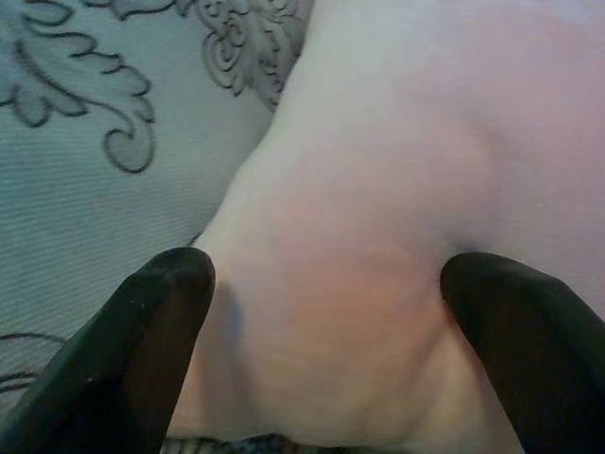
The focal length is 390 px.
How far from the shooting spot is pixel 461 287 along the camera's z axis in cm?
9.2

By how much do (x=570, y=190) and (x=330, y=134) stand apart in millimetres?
66

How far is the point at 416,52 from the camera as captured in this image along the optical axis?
0.115 meters

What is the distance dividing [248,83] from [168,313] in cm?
19.0

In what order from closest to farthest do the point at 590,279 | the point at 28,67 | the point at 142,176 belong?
the point at 590,279
the point at 28,67
the point at 142,176

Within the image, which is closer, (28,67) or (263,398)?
(263,398)

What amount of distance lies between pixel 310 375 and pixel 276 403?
1.4 centimetres

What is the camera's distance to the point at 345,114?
11.9 centimetres

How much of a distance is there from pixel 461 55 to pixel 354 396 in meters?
0.100

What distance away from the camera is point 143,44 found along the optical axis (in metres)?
0.174

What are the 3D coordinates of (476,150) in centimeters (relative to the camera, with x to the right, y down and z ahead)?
(4.6, -2.0, 10.3)

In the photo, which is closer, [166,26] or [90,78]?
[90,78]

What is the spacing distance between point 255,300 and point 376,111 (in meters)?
0.065

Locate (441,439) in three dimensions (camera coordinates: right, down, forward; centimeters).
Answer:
(3.8, 5.9, 10.7)

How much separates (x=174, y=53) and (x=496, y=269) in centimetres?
17.5

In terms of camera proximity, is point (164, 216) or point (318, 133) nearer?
point (318, 133)

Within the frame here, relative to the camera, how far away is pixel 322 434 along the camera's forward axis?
11.4cm

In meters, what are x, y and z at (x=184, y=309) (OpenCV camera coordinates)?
(-0.026, 0.018, 0.085)

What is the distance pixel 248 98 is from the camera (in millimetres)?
232

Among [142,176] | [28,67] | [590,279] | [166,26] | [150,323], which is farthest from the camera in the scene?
[166,26]

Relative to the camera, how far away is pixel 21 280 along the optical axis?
12.1 cm

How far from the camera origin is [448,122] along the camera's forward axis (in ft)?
0.346

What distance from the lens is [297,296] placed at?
0.351 feet
